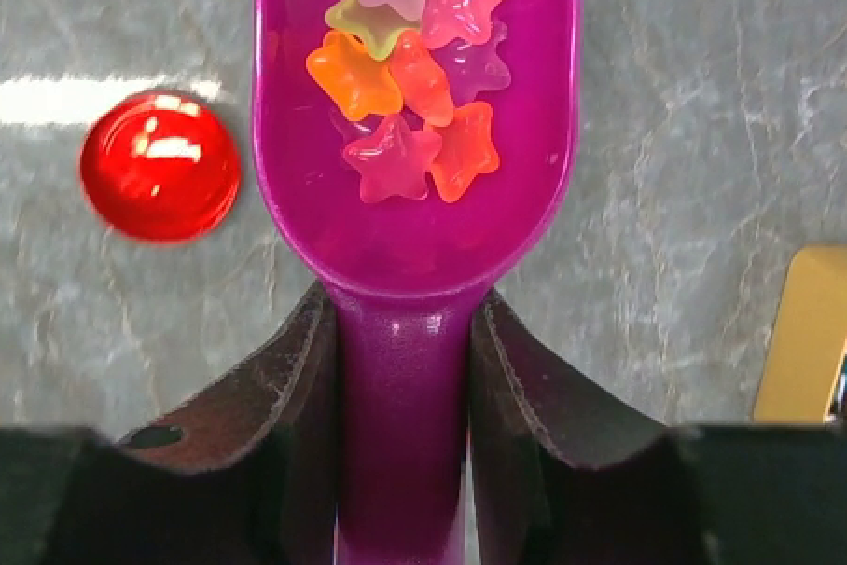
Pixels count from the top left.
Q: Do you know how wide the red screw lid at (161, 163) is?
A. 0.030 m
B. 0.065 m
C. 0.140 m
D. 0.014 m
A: B.
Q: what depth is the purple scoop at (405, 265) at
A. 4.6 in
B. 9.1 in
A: A.
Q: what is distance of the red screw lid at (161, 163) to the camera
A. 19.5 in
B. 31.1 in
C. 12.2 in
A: C.
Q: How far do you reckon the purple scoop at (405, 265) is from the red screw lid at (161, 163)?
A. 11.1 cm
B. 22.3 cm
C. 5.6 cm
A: B.
